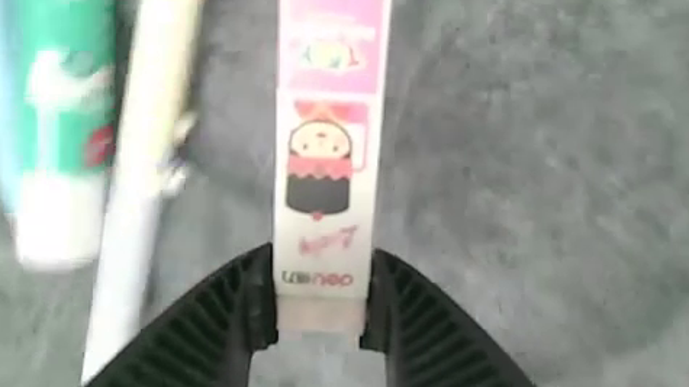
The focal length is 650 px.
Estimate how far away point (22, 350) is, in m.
0.188
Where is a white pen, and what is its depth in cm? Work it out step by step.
Location: (161, 36)
Edge pixels: (123, 100), (182, 109)
Size in the image = √((182 - 123)² + (109 - 100)²) = 60 px
Real size ≈ 1.4 cm
Depth = focal length · real size / size in the image = 650 · 1.4 / 60 = 15.2 cm
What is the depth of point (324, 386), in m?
0.192
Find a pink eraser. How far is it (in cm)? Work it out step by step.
Location: (335, 109)
Edge pixels: (276, 148), (379, 151)
Size in the image = √((379 - 276)² + (151 - 148)²) = 103 px
Real size ≈ 1.9 cm
Depth = focal length · real size / size in the image = 650 · 1.9 / 103 = 12.0 cm
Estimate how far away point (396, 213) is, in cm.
17.9
